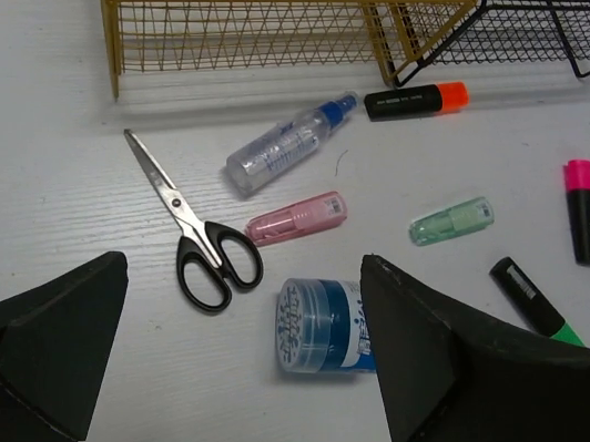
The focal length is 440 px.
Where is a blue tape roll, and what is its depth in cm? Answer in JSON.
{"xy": [321, 327], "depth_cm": 27.5}
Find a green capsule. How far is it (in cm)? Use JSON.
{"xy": [450, 221], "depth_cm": 38.1}
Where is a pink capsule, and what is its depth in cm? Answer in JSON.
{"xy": [297, 218], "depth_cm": 34.6}
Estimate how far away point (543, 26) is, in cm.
49.3
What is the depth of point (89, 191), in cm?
32.2
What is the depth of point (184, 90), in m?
0.362
